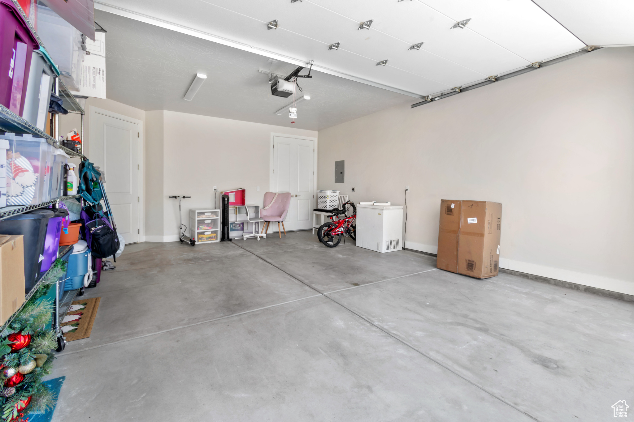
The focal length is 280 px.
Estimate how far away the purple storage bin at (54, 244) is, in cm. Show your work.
Opposite edges: (48, 208), (48, 269)
Real size ~ 33.7 cm
Size in pixels = 269 - 208 = 61 px
Depth = focal length * real size / size in pixels = 280 * 33.7 / 61 = 154.7 cm
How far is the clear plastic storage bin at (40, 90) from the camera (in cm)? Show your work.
Opposite edges: (44, 56), (32, 124)
Real size ~ 30.2 cm
Size in pixels = sqrt((44 - 32)**2 + (124 - 56)**2) = 69 px
Depth = focal length * real size / size in pixels = 280 * 30.2 / 69 = 122.6 cm
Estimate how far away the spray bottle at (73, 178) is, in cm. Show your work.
Opposite edges: (72, 163), (72, 195)
Real size ~ 23.9 cm
Size in pixels = 195 - 163 = 32 px
Depth = focal length * real size / size in pixels = 280 * 23.9 / 32 = 209.1 cm
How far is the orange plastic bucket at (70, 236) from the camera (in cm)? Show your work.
Opposite edges: (70, 223), (70, 244)
Real size ~ 16.5 cm
Size in pixels = 244 - 223 = 21 px
Depth = focal length * real size / size in pixels = 280 * 16.5 / 21 = 220.0 cm
